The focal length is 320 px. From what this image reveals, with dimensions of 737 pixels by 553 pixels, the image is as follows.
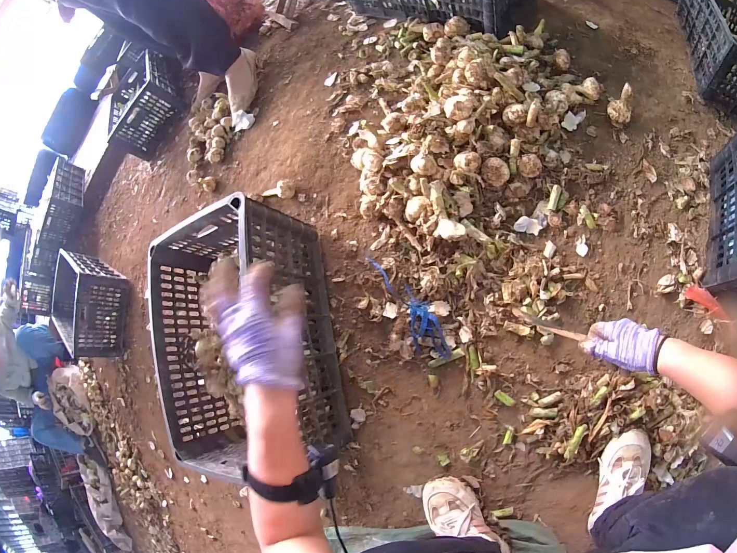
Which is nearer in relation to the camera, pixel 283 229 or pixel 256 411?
pixel 256 411

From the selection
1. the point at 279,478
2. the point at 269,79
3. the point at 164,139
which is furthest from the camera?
the point at 164,139

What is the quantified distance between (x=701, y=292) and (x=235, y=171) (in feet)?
3.604

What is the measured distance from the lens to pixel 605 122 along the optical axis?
455 millimetres

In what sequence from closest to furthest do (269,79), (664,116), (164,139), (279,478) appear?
1. (279,478)
2. (664,116)
3. (269,79)
4. (164,139)

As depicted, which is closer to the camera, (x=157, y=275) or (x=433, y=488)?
(x=433, y=488)

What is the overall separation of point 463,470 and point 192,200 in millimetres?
986

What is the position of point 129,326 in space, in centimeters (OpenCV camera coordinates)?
(-89.5, 18.7, 92.8)

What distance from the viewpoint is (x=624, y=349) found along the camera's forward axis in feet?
0.947

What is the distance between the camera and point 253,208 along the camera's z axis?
18.28 inches

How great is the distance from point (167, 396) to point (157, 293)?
0.202 metres

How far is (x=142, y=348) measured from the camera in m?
0.884

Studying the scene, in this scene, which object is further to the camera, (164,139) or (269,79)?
(164,139)

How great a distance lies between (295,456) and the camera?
284 mm

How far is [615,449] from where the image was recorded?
342 millimetres

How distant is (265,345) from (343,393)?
337 millimetres

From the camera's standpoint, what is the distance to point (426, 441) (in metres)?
0.514

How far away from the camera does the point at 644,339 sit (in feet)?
0.886

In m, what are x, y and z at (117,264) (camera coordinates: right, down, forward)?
(-1.030, -0.043, 1.001)

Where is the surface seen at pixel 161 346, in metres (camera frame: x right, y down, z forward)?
(-0.413, 0.138, 0.525)

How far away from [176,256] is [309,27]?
2.606 feet

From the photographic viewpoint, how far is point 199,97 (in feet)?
2.885

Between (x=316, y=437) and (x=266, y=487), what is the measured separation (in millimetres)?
218
